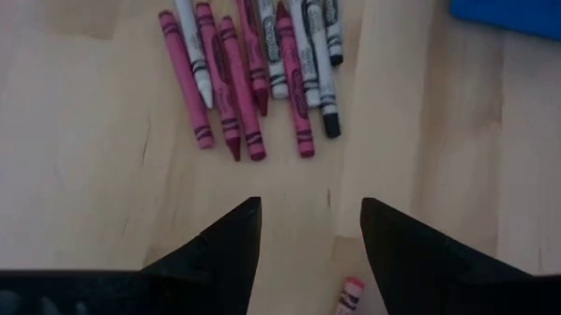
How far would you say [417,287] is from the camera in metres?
0.070

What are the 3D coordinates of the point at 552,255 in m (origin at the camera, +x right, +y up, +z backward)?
(0.153, -0.055, -0.166)

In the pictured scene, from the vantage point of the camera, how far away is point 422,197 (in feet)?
0.547

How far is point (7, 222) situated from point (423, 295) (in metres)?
0.186

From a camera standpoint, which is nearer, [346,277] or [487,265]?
[487,265]

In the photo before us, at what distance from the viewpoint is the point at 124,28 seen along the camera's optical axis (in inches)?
6.73

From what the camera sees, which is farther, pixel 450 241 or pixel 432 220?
pixel 432 220

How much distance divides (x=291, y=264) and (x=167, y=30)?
14.1 cm

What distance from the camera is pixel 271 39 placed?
0.552 ft

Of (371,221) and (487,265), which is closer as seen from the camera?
(487,265)

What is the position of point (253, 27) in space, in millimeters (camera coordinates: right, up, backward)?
(-15, 72, -169)

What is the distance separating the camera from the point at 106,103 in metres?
0.163

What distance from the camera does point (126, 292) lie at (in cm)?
3.5

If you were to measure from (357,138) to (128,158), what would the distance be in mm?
123

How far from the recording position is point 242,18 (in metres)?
0.171

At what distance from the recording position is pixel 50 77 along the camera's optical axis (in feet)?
0.537

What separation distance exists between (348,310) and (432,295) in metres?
0.095

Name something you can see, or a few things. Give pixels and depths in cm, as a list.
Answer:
- pale wooden bench (79, 177): 15.6 cm
